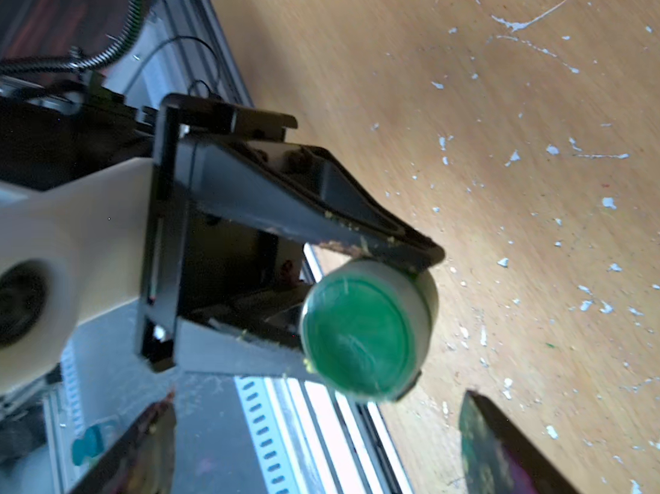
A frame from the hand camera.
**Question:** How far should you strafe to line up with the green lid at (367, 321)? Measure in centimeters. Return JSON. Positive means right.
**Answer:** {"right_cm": 1.5}

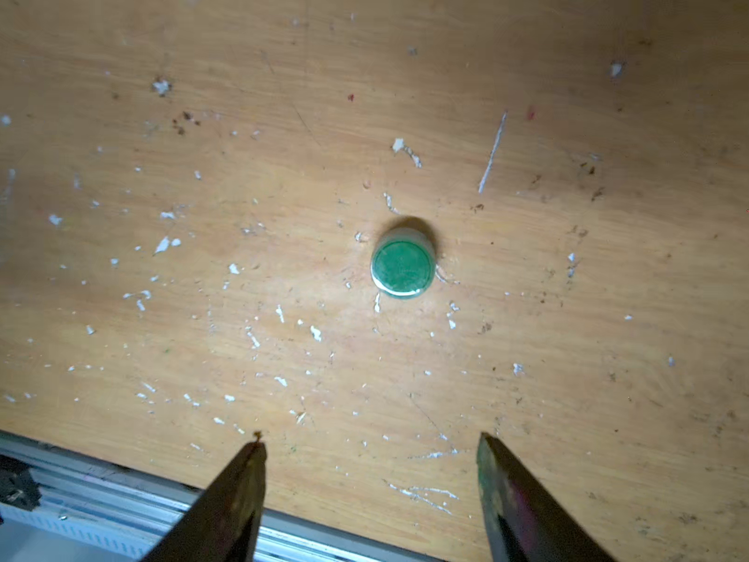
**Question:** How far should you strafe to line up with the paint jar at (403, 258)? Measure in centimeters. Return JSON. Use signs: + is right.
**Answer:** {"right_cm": 1.8}

